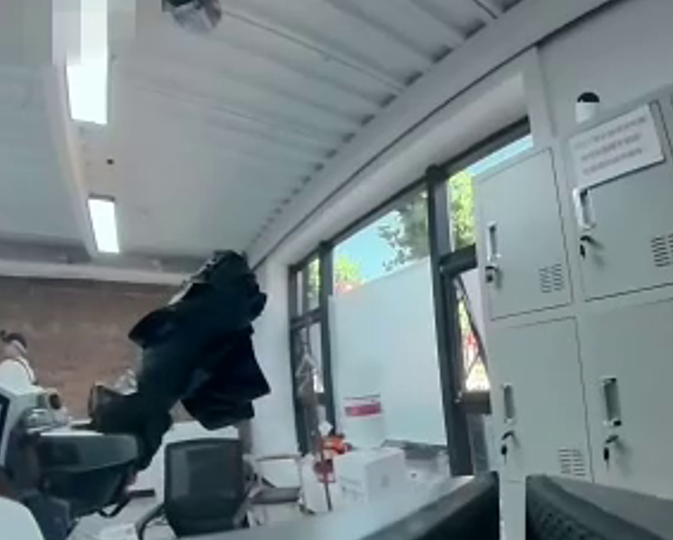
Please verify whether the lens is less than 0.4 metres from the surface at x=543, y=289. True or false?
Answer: False
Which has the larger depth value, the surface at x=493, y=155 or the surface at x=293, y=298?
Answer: Looks like the surface at x=293, y=298.
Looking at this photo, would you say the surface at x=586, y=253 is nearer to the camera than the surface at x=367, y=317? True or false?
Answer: True
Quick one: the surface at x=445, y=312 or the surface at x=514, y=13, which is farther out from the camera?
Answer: That would be the surface at x=445, y=312.
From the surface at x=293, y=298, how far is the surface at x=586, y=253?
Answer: I'd say 4.40 metres.
